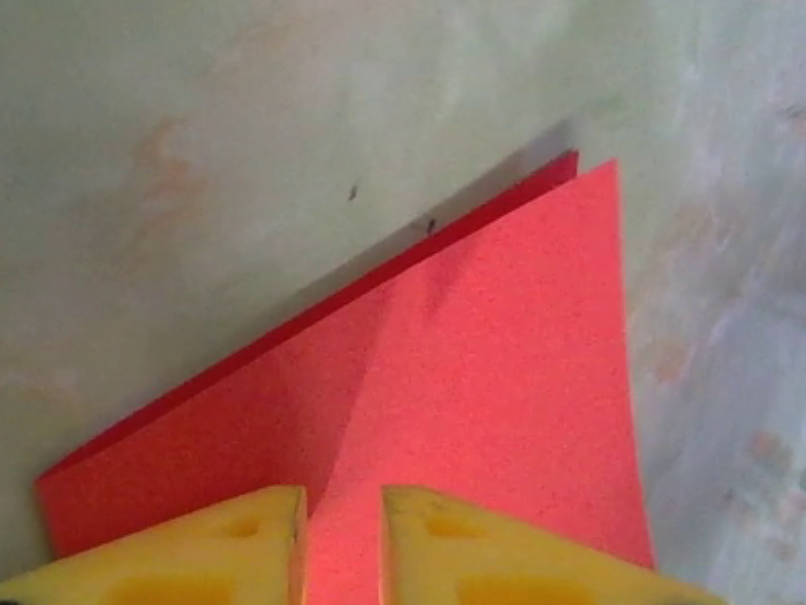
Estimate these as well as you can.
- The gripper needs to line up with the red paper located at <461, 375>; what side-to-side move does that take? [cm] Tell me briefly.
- Maybe 1.7 cm to the right.
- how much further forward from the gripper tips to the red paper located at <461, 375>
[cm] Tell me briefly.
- Something like 2.2 cm.
